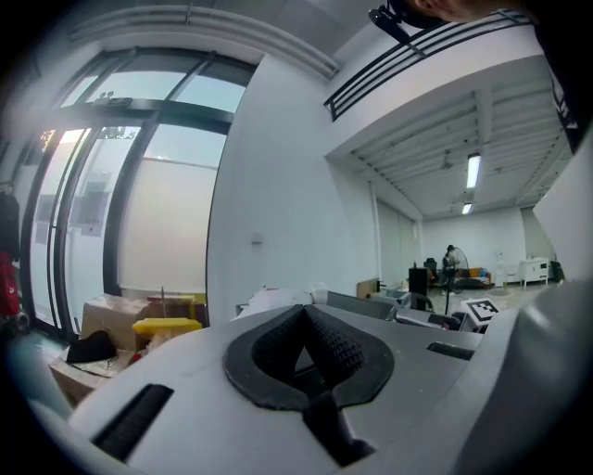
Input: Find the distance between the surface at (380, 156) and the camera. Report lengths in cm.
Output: 194.8
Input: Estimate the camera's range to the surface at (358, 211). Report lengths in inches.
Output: 80.3
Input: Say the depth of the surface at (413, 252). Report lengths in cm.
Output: 402.1
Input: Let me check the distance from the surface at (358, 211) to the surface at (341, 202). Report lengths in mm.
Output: 391
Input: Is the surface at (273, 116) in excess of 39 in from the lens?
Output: Yes.
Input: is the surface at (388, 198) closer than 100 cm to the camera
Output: No.
